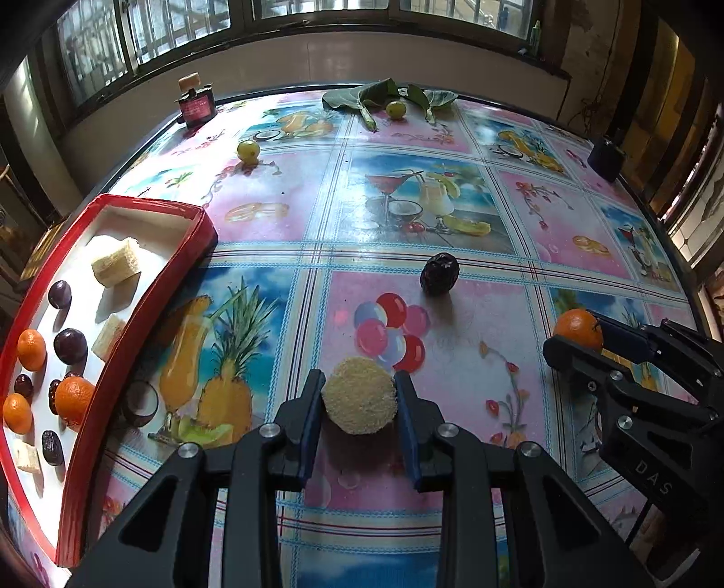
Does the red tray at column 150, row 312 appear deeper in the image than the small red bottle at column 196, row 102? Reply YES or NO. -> NO.
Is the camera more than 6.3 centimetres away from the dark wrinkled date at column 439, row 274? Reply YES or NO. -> YES.
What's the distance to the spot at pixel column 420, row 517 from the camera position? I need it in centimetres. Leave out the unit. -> 9.4
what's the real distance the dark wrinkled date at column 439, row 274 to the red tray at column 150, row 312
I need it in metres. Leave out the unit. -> 0.158
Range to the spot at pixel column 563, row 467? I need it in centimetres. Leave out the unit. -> 9.9
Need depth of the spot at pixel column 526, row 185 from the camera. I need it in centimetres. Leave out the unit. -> 21.7
